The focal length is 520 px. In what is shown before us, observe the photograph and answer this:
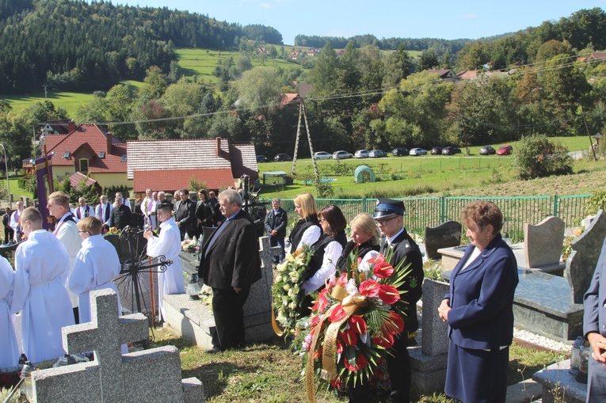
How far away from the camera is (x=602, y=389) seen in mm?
3150

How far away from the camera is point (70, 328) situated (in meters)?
3.35

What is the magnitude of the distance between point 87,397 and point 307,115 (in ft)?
242

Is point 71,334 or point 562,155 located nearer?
point 71,334

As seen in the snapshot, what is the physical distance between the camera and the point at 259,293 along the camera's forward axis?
6410 millimetres

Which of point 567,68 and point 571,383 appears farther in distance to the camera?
point 567,68

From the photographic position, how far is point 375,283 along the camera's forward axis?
412 centimetres

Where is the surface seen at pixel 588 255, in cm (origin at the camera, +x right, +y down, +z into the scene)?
(281, 53, 513)

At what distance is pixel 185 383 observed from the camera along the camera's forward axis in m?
3.93

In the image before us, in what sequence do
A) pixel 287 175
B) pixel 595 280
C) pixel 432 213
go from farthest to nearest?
pixel 287 175 → pixel 432 213 → pixel 595 280

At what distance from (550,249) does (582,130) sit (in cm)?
6531

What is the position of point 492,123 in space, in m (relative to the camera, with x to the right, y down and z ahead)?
(25.84, -10.70, 71.25)

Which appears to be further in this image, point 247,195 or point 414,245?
point 247,195

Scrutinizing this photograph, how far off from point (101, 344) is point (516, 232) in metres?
12.9

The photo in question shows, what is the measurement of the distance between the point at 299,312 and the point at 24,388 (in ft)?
8.15

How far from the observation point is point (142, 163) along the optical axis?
3981 centimetres

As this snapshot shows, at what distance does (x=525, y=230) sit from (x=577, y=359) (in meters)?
4.94

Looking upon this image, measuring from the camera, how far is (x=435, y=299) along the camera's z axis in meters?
4.55

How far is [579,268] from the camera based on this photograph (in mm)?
5191

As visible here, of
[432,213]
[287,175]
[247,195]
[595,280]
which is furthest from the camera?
[287,175]

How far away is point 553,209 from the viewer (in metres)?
15.3

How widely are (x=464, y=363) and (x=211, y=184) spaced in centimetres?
3663

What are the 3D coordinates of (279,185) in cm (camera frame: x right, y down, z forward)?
(-232, -155, 5103)
